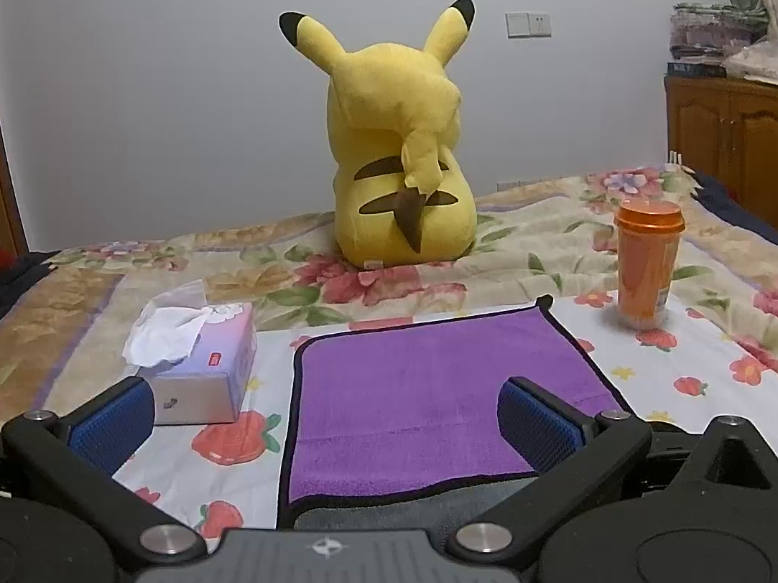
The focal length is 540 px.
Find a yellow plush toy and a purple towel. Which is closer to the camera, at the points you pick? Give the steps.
Yellow plush toy: pixel (406, 206), depth ~ 78.0 cm
Purple towel: pixel (394, 411), depth ~ 45.2 cm
Compare the depths: 45.2 < 78.0
Closer to the camera: purple towel
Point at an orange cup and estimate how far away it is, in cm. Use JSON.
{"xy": [649, 229], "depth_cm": 47.8}
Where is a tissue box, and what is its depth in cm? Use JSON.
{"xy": [199, 390], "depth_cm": 45.6}
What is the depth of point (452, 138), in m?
0.889
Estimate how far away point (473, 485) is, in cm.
33.3
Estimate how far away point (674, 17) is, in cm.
157.7
